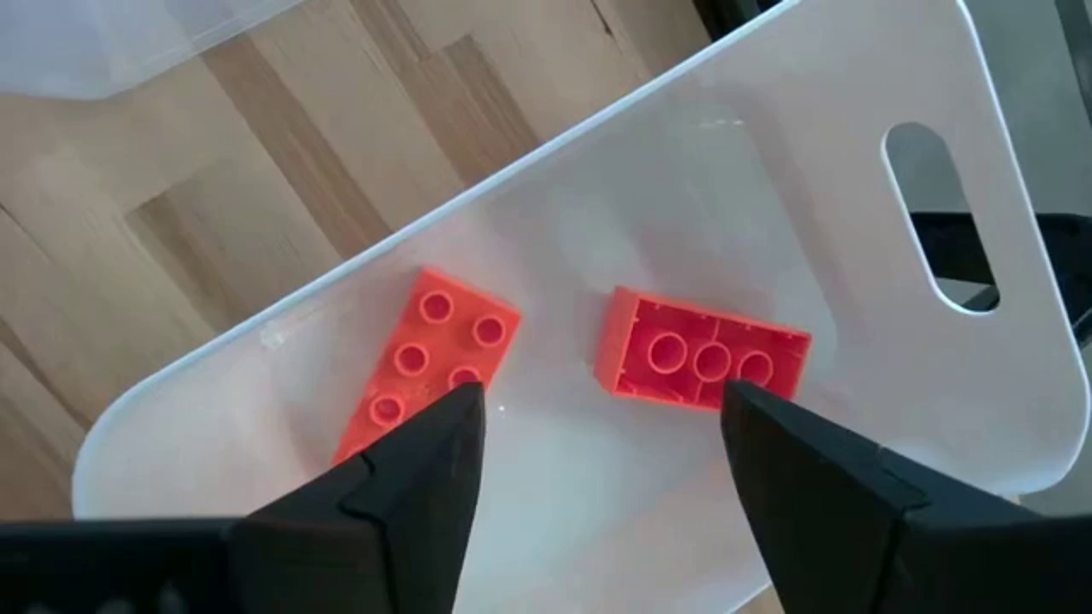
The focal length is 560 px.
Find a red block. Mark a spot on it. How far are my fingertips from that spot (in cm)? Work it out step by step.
Where the fingertips would meet: at (608, 403), depth ≈ 10.9 cm
Red block: at (676, 347), depth ≈ 17.7 cm
Ahead = object depth - fingertip depth = 17.7 - 10.9 = 6.8 cm
Right of the fingertips ≈ 2.8 cm
Down from the fingertips ≈ -0.6 cm
Straight-line distance = √(ahead² + right² + down²) = √(6.8² + 2.8² + (-0.6)²) = 7.4 cm
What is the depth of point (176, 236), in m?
0.16
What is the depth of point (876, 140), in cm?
14.8
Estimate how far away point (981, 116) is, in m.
0.12
